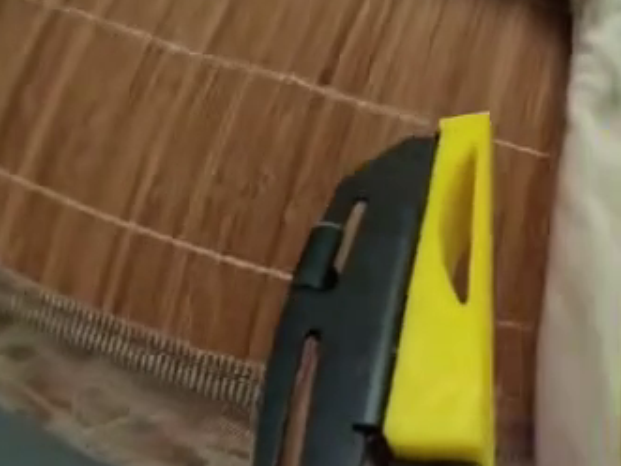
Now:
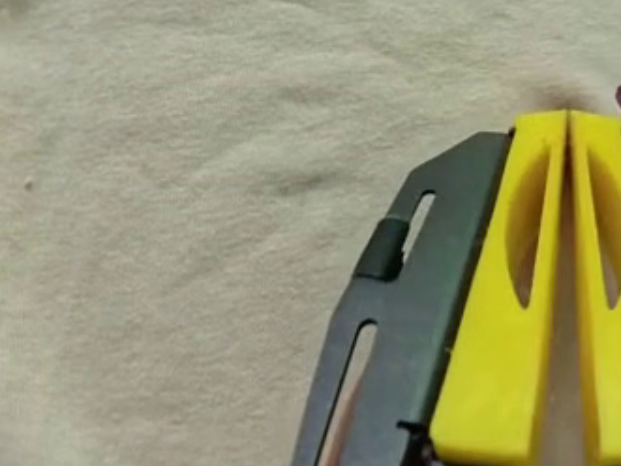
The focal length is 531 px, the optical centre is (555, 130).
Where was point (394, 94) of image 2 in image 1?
out of view
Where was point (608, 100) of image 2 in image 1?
out of view
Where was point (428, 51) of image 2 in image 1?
out of view
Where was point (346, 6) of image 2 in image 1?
out of view
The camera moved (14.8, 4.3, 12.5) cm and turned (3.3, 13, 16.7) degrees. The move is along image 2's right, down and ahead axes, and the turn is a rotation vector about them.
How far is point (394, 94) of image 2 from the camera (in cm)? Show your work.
Same point in image 1: out of view, so can't triangulate
Estimated depth: about 17.3 cm
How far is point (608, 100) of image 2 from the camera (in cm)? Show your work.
Same point in image 1: out of view, so can't triangulate
Estimated depth: about 21.4 cm
